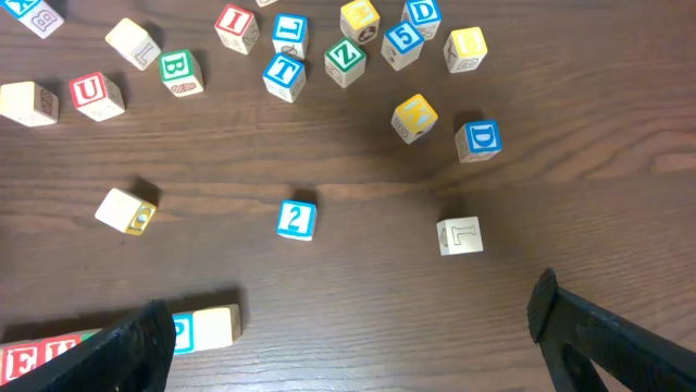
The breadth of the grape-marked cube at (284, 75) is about 4 cm.
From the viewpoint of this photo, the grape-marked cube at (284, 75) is 33 cm away.
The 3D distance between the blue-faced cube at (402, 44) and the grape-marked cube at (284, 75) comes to 12 cm.
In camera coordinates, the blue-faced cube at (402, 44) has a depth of 34 cm.
